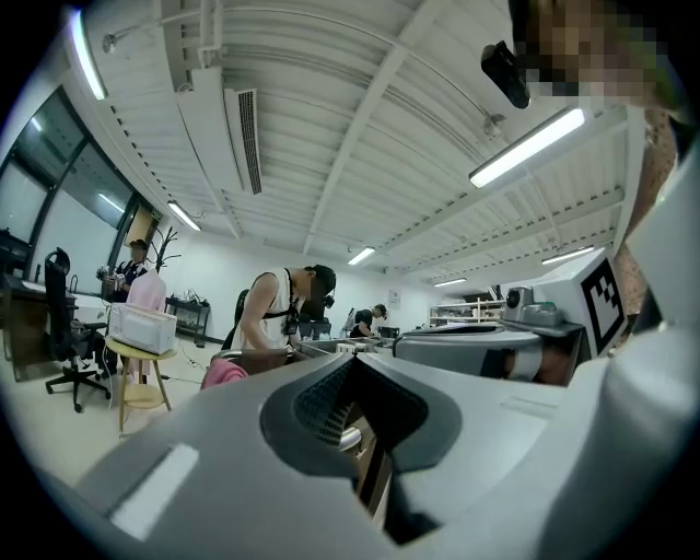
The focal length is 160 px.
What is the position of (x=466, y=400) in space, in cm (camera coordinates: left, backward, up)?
(-4.7, -4.9, -5.3)

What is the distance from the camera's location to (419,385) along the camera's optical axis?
63 mm

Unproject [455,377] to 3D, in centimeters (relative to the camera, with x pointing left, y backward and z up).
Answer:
(-5.0, -6.4, -5.1)

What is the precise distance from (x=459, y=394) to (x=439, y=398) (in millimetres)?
10

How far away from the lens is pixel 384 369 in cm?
8.2

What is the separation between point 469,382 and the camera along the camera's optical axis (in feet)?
0.192

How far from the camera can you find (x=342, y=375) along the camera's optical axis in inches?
3.54

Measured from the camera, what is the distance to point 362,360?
0.094 metres

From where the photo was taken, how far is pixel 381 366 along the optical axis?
8.5cm

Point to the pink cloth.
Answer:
(223, 373)

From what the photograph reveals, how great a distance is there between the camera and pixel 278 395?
0.055m

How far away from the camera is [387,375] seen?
7.6 centimetres
